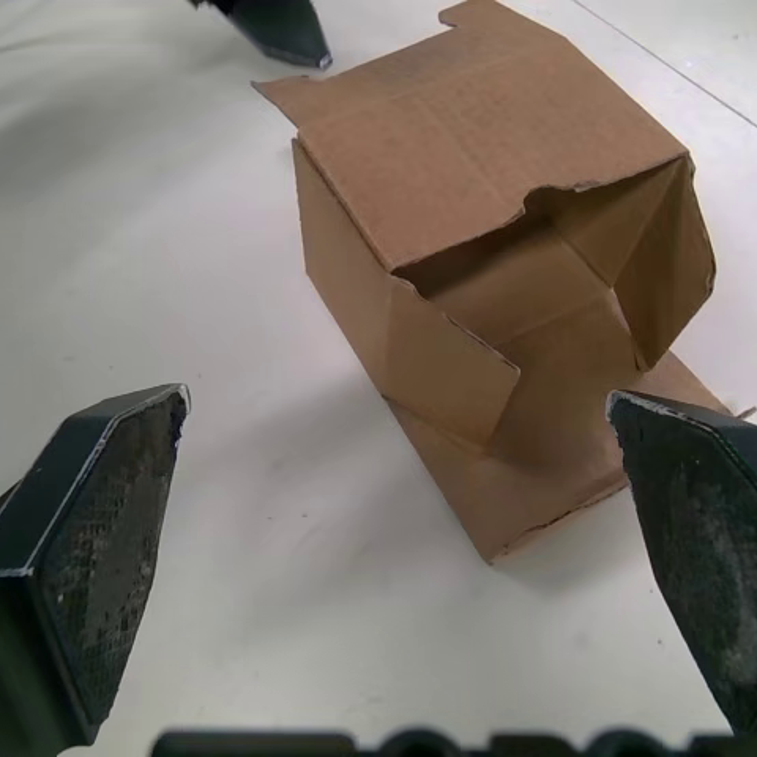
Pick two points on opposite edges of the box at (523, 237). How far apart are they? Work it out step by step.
Actual size ≈ 11.3 cm
Edge pixels: (349, 339), (682, 145)
Size in the image = √((682 − 349)² + (339 − 145)²) = 385 px
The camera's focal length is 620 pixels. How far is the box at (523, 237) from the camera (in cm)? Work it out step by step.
Distance from the camera = focal length × actual size ÷ size in the image = 620 × 11.3 ÷ 385 = 18.2 cm
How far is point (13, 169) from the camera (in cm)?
26.7
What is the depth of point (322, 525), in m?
0.180
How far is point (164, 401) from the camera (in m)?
0.093
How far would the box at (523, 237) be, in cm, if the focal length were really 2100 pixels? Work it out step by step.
Distance from the camera = focal length × actual size ÷ size in the image = 2100 × 11.3 ÷ 385 = 61.6 cm
